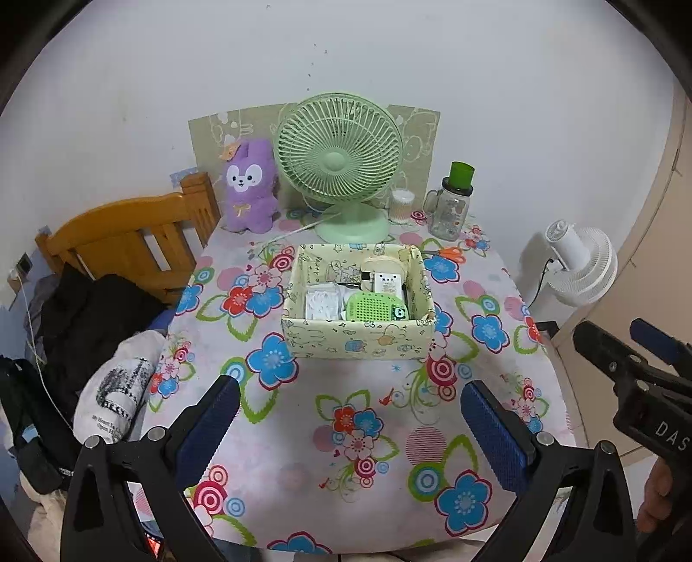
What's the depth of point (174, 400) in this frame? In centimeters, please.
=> 32.9
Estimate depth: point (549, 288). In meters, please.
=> 0.700
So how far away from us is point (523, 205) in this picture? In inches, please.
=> 26.4
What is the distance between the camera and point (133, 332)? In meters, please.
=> 0.642
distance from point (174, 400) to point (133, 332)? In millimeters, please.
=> 524
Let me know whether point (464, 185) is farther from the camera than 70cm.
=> no
